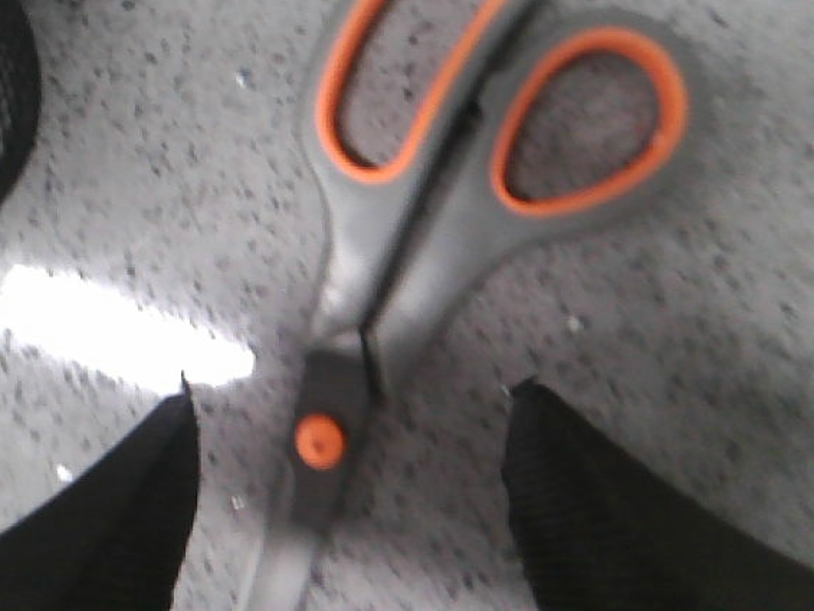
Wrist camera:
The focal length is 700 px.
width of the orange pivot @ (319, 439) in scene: 1.1 cm
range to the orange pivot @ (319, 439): 14.7 cm
